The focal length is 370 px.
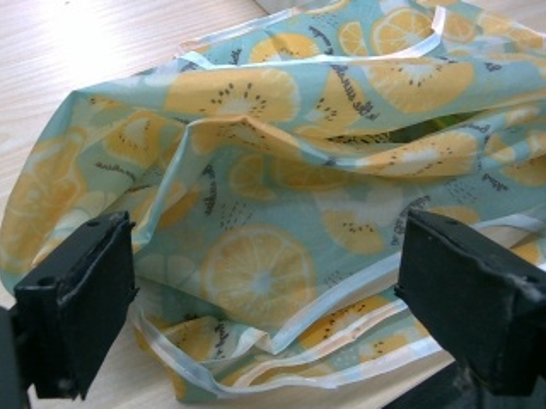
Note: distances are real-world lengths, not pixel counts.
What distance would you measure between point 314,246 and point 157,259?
7.1cm

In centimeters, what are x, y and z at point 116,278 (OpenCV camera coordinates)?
(-3.7, 1.8, 8.4)

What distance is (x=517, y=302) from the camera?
0.069 metres

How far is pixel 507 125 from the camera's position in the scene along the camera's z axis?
7.34 inches

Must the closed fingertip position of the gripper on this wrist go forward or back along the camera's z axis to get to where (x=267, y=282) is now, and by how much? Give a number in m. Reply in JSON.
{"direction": "forward", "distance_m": 0.054}

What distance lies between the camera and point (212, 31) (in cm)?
30.3

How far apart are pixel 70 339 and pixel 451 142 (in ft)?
0.557

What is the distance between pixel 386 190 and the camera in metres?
0.183

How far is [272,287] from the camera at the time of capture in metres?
0.169

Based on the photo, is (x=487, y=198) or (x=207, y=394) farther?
(x=487, y=198)

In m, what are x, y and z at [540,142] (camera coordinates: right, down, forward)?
(0.132, -0.031, 0.196)

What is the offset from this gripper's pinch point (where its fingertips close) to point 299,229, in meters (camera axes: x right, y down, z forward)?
(0.013, 0.004, 0.057)

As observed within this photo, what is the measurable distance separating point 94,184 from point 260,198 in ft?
0.225

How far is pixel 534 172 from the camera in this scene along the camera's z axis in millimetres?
214

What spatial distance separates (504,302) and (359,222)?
0.109 metres

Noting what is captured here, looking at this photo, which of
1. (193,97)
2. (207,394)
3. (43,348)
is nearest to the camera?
(43,348)

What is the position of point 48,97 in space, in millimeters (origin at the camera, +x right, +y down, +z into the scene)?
(-153, -73, 238)

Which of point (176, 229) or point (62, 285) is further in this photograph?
point (176, 229)

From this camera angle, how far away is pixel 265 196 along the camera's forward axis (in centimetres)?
16.5

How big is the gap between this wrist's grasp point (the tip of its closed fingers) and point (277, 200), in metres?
0.054

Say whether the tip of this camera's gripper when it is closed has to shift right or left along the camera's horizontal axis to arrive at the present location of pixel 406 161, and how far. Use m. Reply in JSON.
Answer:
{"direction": "right", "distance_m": 0.058}

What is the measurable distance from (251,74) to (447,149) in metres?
0.097

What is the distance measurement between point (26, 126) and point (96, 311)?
0.675 ft

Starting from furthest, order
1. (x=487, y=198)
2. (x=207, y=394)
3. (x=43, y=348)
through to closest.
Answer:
(x=487, y=198)
(x=207, y=394)
(x=43, y=348)

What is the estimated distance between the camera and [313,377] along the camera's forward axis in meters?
0.163

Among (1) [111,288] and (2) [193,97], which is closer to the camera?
(1) [111,288]

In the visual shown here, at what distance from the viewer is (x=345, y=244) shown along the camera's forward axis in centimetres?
17.9
